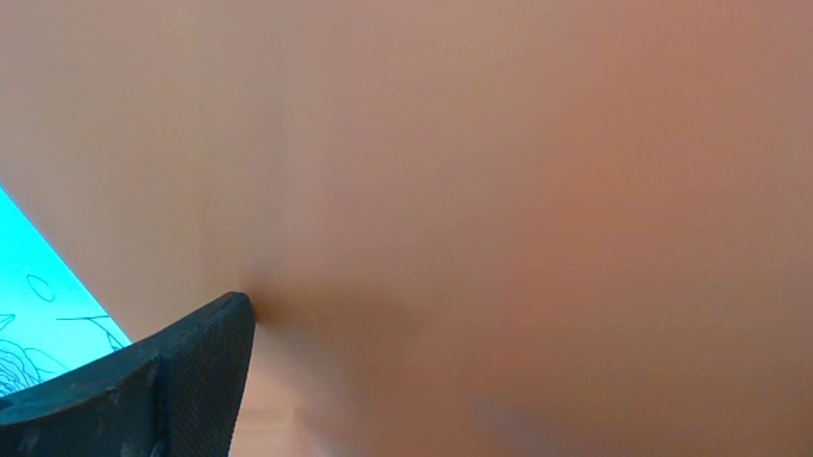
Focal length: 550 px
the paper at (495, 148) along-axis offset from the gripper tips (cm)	4
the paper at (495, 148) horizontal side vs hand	right
